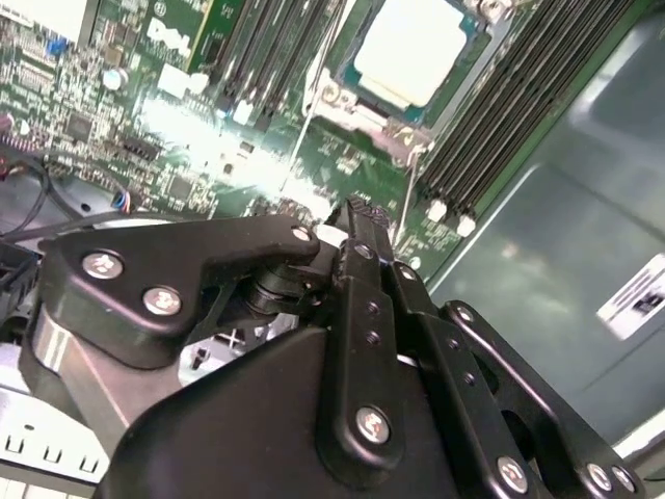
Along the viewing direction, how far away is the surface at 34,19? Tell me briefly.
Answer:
I'd estimate 18 cm.
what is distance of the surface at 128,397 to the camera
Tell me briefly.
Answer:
That's 6 cm.
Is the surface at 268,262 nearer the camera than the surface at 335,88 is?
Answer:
yes
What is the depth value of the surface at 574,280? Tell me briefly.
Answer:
17 cm or so.
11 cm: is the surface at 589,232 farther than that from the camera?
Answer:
yes
